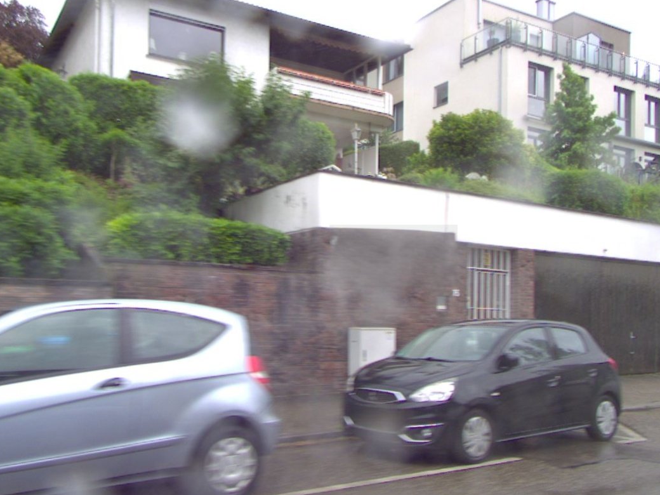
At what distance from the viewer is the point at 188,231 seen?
9920 millimetres

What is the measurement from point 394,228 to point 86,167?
8238 millimetres

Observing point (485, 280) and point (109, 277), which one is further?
point (485, 280)

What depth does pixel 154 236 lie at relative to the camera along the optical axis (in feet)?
31.4

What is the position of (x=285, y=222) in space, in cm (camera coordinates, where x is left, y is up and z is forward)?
(84, 44, 1166)

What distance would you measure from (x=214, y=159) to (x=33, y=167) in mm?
3278

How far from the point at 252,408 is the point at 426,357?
7.67 ft

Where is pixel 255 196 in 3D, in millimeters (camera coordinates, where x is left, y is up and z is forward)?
(1536, 994, 12735)

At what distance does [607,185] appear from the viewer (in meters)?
17.2

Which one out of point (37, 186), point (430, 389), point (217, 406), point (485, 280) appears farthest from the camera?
point (485, 280)

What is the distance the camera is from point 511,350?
8.10 metres

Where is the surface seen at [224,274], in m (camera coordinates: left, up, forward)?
(1.69, -0.40, 9.76)

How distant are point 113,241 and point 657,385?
1171cm

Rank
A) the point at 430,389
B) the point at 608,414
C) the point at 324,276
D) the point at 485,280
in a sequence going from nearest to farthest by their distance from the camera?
the point at 430,389 < the point at 608,414 < the point at 324,276 < the point at 485,280

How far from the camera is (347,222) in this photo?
447 inches

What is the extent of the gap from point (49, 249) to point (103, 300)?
3.38 feet

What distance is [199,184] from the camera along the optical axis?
42.6 ft

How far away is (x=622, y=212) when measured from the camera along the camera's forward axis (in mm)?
19164

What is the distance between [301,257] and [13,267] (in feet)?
16.2

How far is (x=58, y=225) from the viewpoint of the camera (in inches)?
359

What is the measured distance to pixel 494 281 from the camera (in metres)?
14.2

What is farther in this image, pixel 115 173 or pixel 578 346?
pixel 115 173

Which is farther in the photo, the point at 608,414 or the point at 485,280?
the point at 485,280
